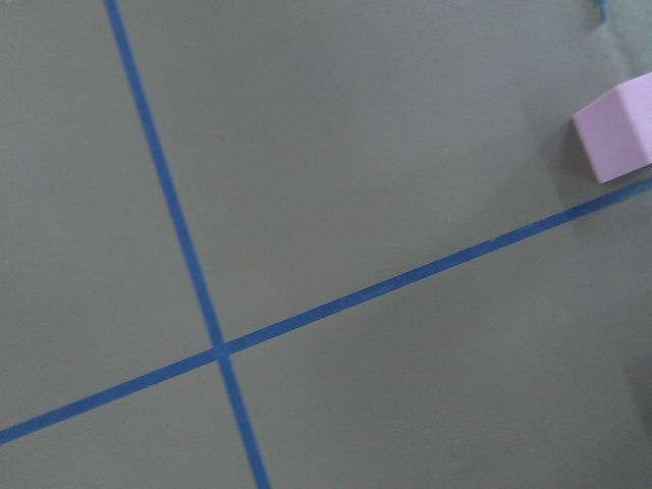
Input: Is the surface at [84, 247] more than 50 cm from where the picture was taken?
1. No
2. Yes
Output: 1
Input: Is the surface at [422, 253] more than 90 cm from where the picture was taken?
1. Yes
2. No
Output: 2
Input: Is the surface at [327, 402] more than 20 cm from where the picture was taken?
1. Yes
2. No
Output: 1
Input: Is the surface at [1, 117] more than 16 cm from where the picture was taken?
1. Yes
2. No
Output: 1
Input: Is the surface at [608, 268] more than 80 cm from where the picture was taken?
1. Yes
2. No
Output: 2
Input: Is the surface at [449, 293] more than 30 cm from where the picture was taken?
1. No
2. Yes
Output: 2
